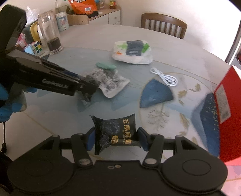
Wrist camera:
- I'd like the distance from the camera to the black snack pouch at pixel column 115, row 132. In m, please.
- 0.129 m.
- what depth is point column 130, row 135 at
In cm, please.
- 12.9 cm.
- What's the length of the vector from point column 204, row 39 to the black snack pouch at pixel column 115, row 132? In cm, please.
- 127.9 cm.
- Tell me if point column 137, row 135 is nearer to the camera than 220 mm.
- Yes.
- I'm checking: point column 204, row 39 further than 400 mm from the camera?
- Yes.
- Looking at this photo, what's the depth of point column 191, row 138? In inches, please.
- 6.7 in.
